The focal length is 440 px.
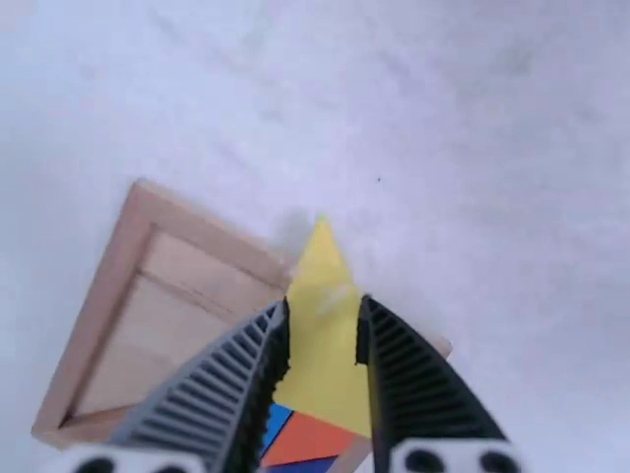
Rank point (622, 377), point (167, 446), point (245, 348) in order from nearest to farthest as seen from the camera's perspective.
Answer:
point (167, 446) < point (245, 348) < point (622, 377)

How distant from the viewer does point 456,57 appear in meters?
0.126

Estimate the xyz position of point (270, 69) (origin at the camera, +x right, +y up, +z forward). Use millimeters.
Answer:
(-13, 49, 130)

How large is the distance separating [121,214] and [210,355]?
6.8cm

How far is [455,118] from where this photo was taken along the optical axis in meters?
0.132

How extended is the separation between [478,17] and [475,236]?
65 mm

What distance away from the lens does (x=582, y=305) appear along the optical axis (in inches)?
6.02

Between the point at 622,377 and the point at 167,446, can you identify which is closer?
the point at 167,446

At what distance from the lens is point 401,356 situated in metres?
0.104

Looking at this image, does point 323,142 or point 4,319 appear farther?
point 4,319

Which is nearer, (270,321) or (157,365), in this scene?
(270,321)

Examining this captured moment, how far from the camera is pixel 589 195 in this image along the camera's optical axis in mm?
139

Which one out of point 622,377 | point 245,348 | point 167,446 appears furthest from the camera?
point 622,377

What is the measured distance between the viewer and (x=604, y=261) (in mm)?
147

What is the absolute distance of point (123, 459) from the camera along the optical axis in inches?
2.91

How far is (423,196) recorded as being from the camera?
14.2cm

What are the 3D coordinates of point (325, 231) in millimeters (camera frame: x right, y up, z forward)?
(3, 2, 146)

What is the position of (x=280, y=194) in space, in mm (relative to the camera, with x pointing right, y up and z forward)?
(-11, 14, 144)

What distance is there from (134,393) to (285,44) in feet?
0.470

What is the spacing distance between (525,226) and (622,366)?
2.70 inches

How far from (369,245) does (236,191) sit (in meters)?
0.047

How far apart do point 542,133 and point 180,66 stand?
109 mm

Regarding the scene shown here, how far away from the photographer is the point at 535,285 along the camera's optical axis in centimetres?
15.1
